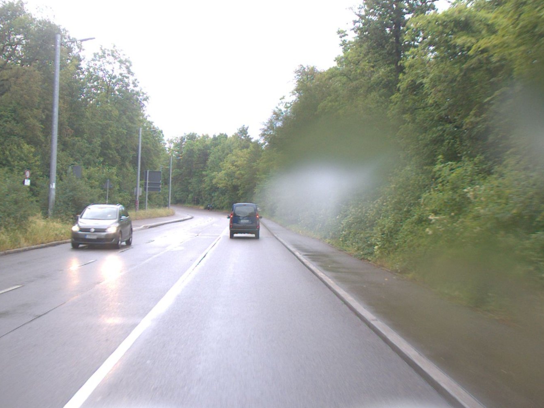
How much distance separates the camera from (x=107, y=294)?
1131 centimetres

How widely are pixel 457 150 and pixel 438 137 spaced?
1315mm

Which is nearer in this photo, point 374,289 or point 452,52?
point 374,289

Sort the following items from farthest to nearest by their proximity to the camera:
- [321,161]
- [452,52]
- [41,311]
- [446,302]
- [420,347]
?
[321,161]
[452,52]
[446,302]
[41,311]
[420,347]

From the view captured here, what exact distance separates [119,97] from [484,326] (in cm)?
6520

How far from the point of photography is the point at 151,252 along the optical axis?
2192 cm

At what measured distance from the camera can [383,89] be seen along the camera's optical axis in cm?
2129

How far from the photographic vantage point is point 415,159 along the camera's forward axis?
55.8ft

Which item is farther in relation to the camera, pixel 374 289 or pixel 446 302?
pixel 374 289

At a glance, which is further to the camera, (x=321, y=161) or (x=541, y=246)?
(x=321, y=161)

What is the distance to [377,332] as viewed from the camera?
829cm

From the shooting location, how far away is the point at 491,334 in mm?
7781

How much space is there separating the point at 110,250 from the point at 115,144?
45.3 meters

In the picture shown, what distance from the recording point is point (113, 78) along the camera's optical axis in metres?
69.1

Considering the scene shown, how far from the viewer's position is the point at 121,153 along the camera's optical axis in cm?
7081

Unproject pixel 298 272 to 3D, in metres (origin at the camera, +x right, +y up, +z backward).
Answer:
(0.64, -1.59, -16.04)

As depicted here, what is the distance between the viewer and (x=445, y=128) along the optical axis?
17.1m

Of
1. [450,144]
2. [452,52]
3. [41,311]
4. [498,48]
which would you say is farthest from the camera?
[450,144]

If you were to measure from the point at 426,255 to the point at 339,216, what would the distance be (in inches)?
488

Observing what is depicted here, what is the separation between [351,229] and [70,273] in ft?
38.5

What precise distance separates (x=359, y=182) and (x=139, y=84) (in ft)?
177

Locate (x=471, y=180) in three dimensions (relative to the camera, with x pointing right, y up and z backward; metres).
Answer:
(4.01, 0.45, -13.32)

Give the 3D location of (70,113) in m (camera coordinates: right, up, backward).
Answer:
(-19.31, 8.28, -63.14)
